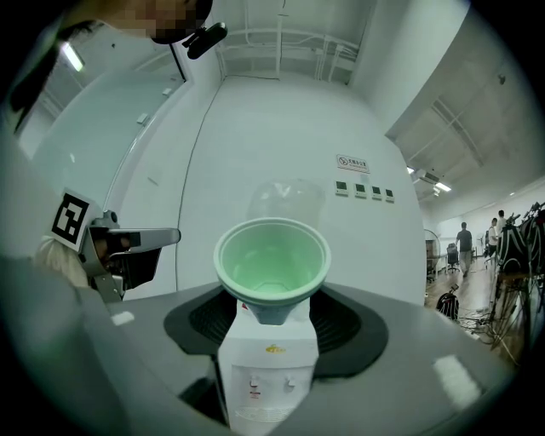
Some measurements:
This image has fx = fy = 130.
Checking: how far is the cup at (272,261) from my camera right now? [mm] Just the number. 107
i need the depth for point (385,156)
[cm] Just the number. 83.4
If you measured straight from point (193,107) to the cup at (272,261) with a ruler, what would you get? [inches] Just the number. 57.7
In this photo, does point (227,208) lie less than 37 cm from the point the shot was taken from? Nope
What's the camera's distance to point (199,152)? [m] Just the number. 0.770
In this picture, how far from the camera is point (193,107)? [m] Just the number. 0.855
